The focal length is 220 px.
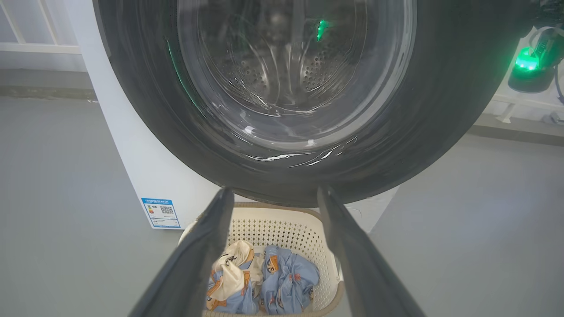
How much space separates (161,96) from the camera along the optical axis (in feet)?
1.018

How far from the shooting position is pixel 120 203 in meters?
0.593

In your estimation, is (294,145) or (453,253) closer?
(294,145)

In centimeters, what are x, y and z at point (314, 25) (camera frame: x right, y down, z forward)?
(5.1, -19.7, 32.8)

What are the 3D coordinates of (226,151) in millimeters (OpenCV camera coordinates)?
(-94, -4, 374)

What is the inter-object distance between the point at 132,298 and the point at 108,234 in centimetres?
18.7

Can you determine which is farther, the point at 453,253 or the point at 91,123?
the point at 91,123

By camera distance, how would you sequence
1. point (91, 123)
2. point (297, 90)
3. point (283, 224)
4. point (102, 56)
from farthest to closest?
1. point (91, 123)
2. point (283, 224)
3. point (297, 90)
4. point (102, 56)

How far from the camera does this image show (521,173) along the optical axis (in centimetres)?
95.3

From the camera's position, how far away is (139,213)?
57.4 cm

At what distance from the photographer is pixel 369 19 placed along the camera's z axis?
306mm

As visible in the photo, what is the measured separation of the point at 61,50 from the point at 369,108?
134.8 cm

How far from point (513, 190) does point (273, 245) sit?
3.340 ft

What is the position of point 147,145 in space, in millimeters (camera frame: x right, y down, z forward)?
(-239, -15, 386)

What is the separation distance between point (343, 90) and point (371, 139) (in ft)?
0.323

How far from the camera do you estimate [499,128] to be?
1.203 meters

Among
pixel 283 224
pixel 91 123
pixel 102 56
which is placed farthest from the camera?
pixel 91 123

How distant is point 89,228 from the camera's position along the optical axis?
0.522 metres

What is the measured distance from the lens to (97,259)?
46.6 cm

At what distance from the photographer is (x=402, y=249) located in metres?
0.574

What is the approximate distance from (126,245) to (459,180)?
1.146m

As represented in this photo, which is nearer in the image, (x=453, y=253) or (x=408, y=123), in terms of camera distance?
(x=408, y=123)

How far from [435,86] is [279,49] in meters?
0.234
